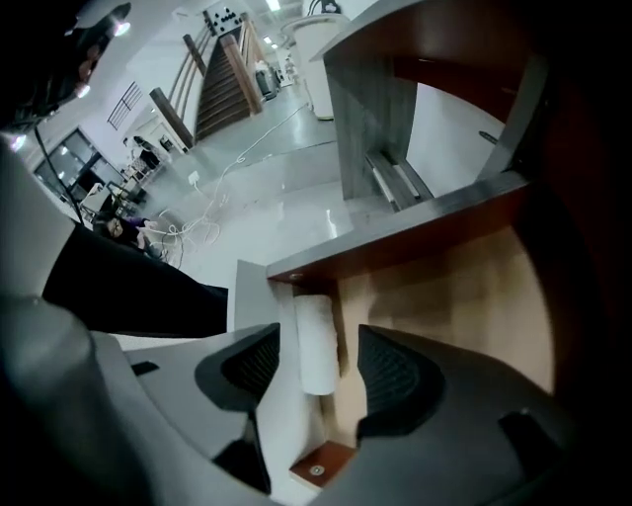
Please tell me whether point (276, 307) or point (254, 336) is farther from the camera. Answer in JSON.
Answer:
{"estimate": "point (276, 307)"}
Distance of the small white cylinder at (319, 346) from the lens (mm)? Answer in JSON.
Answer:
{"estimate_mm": 122}
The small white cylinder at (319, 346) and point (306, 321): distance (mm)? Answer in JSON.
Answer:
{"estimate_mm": 26}
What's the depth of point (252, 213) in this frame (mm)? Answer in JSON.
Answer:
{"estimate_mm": 1038}
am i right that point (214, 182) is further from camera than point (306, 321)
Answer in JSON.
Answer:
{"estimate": true}
